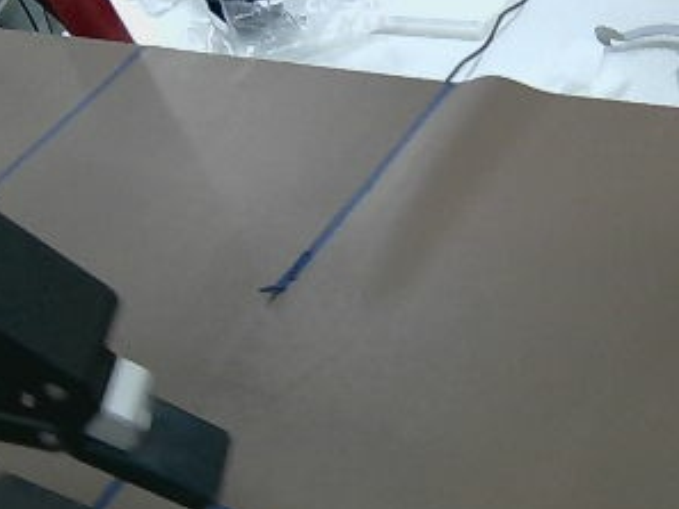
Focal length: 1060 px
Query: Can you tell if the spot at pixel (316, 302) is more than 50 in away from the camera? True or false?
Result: False.
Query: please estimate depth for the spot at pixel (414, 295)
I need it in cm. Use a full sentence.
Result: The camera sees the spot at pixel (414, 295) at a depth of 70.3 cm.
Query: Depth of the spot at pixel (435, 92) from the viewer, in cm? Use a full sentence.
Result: In camera coordinates, the spot at pixel (435, 92) has a depth of 86.8 cm.
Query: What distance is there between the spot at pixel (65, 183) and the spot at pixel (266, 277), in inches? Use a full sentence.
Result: Going straight from the spot at pixel (65, 183) to the spot at pixel (266, 277) covers 11.8 in.
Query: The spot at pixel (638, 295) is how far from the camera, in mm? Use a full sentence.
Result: The distance between the lens and the spot at pixel (638, 295) is 625 mm.
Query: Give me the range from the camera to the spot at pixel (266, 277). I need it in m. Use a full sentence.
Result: Seen from the camera, the spot at pixel (266, 277) lies at a depth of 0.777 m.
